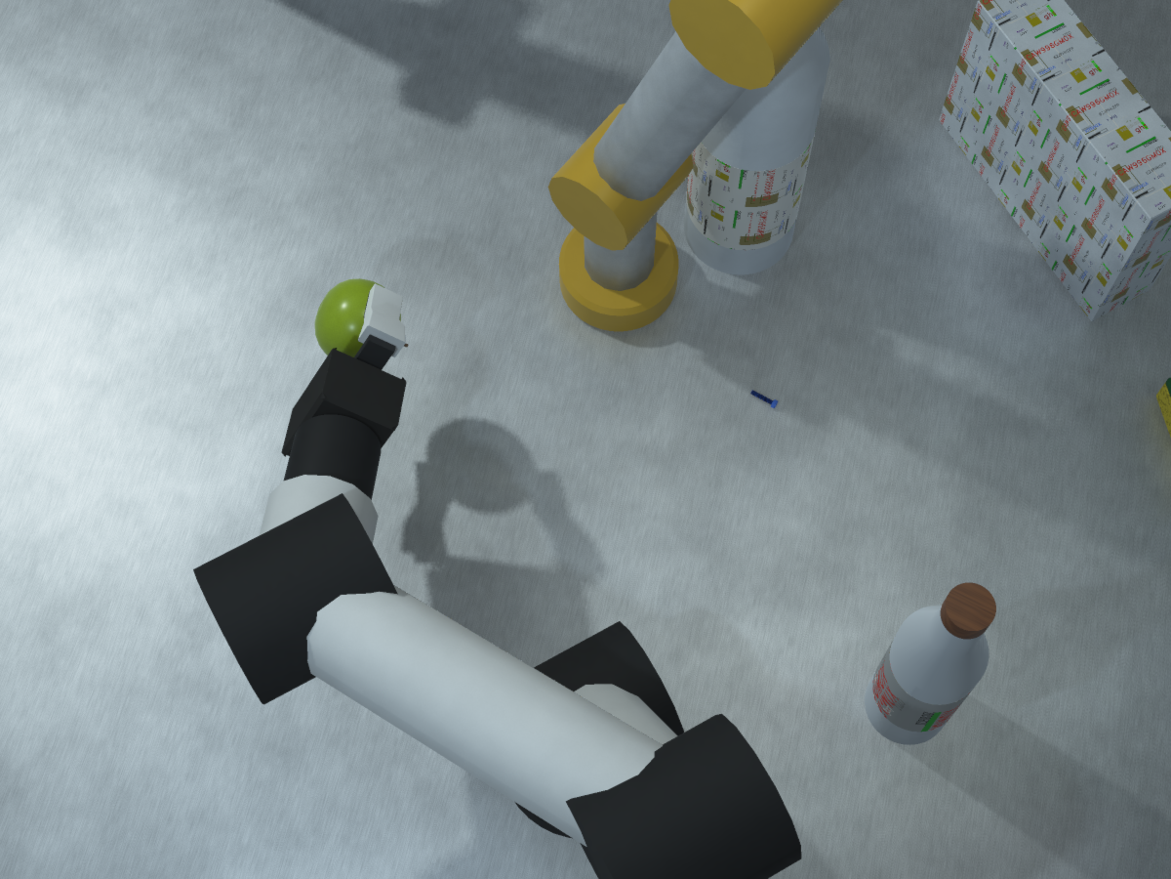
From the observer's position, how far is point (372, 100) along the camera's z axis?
1.441 m

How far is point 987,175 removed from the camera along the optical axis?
55.08 inches

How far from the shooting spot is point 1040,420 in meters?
1.326

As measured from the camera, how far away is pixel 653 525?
4.248ft

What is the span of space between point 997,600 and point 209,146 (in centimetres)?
72.3

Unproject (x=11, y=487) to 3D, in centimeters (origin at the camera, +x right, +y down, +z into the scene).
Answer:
(-43.2, 3.6, 130.9)

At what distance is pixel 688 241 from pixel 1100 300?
1.050 feet

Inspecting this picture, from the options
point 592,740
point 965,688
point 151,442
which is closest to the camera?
point 592,740

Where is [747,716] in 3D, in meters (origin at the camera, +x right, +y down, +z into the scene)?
(0.115, 0.197, 1.239)

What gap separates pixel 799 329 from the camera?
1.357 metres

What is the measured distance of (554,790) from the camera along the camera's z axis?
37.52 inches

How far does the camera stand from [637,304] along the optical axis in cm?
132.7

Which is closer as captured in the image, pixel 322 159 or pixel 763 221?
pixel 763 221

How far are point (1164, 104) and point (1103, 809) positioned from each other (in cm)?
58.9

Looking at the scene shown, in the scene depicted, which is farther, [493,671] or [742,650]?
[742,650]

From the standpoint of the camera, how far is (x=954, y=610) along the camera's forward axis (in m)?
1.028

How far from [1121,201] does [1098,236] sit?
55mm

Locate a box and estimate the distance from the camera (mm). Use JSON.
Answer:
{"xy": [1065, 147], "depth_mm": 1270}
